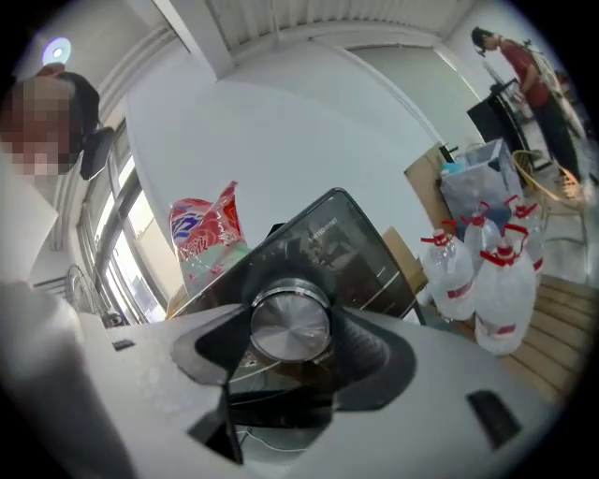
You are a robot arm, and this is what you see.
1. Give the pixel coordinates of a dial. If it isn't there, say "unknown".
[289, 322]
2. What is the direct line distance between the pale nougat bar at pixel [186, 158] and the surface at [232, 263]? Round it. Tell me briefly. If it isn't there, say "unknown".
unknown
